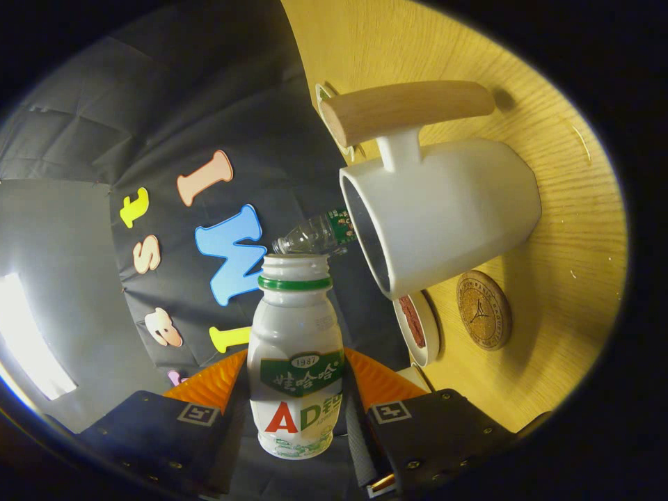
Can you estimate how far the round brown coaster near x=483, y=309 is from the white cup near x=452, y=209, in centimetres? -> 10.3 cm
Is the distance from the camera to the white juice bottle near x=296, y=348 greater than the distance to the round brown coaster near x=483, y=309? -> No
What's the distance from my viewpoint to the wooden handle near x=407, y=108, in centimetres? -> 4.8 cm
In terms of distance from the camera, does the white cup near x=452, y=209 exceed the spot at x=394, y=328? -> No
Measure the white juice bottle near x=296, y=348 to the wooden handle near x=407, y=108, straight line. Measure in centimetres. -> 11.0 cm
